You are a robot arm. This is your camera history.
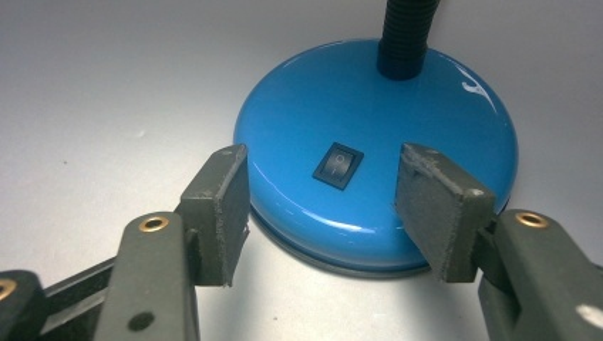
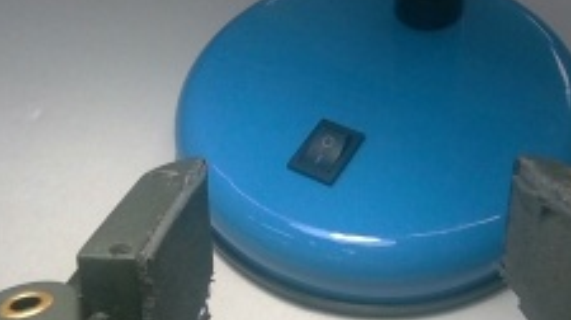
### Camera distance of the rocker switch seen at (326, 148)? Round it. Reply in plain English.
The estimated depth of the rocker switch seen at (326, 148) from the camera is 16 cm.

